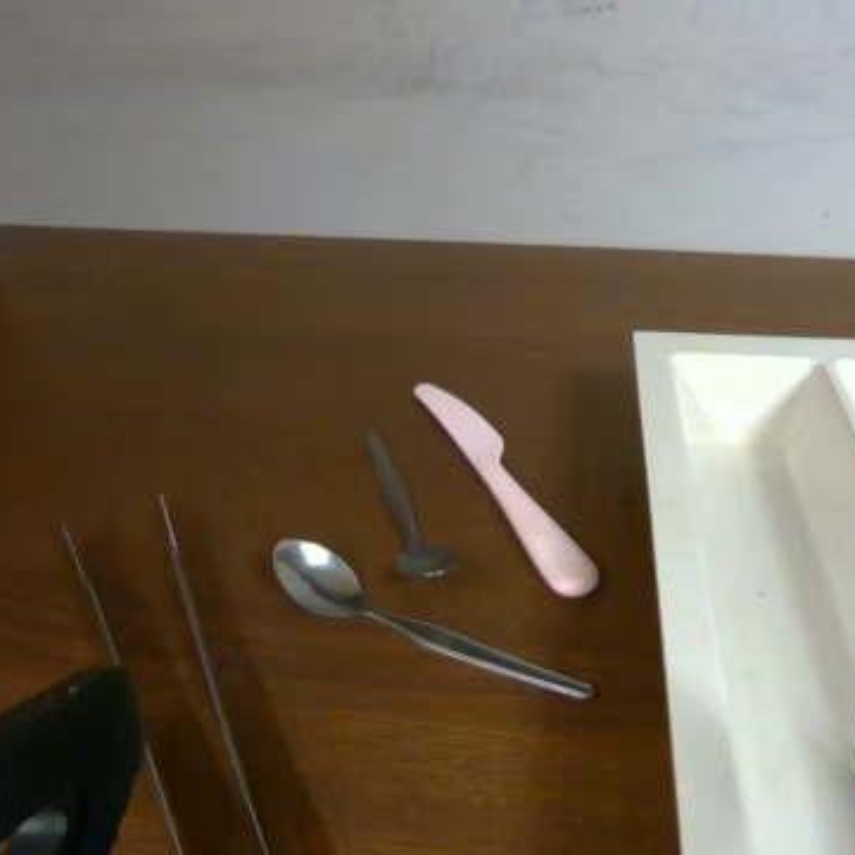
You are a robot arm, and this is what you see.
**From which side should air be blown at the thin metal utensil at [155, 784] to move it away from the photo's middle, left or right?
[A] right
[B] left**
A

**After turning the image 90 degrees counterclockwise, is the spoon at [319, 580] below or above the thin metal utensil at [155, 784]?
[A] above
[B] below**
A

